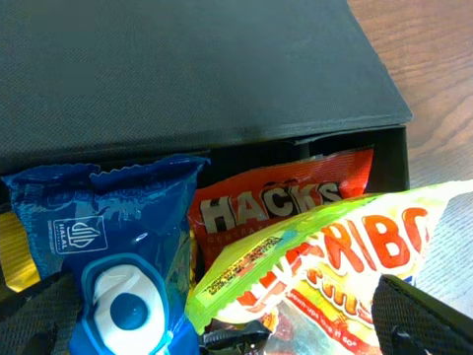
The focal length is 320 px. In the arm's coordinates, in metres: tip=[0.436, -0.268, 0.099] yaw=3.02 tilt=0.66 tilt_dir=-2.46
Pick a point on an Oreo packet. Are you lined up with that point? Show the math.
Oreo packet: at (118, 266)
Going straight down, the gripper lands at: (203, 280)
Offset right in the image ≈ -0.028 m
Offset up in the image ≈ 0.009 m
Image right, in the arm's axes = (cos(yaw), sin(yaw)) = (cos(3.02), sin(3.02)) = (-0.993, 0.121)
Image up, in the arm's axes = (-sin(yaw), cos(yaw)) = (-0.121, -0.993)
Move = offset right × image right + offset up × image up = -0.028 × (-0.993, 0.121) + 0.009 × (-0.121, -0.993) = (0.027, -0.012) m
Goal = tip + move = (0.436, -0.268) + (0.027, -0.012) = (0.463, -0.280) m
Distance to move = √(0.027² + (-0.012)²) = 0.030 m
Lined up (within 0.02 m)? 0.030 ≥ 0.02, so no
